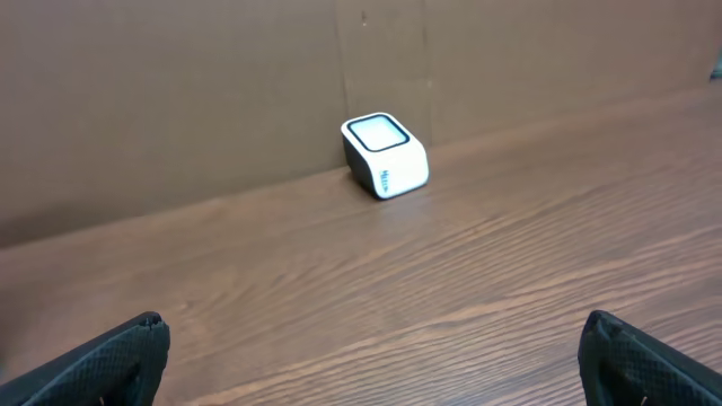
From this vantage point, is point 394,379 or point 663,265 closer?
point 394,379

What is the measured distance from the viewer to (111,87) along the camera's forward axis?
51.0 cm

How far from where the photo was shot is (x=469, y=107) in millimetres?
664

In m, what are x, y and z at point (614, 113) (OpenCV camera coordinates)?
(0.481, -0.173, 0.693)

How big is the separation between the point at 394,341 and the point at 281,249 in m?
0.20

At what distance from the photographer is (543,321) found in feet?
0.28

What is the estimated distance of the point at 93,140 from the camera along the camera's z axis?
0.53 metres

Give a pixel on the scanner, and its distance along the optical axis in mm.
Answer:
(385,155), 503 mm

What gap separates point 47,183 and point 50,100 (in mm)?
127

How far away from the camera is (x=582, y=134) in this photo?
62.8 cm

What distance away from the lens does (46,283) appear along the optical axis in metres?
0.45

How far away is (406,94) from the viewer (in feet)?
2.04

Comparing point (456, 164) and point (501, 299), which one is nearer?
point (501, 299)

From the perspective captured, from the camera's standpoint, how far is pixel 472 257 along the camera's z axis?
15.14 inches

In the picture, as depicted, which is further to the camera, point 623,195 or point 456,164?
point 456,164

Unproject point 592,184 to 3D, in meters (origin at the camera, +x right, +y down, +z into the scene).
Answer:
(0.305, -0.026, 0.482)

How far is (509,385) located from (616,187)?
1.108 ft

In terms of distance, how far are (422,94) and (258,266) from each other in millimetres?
401
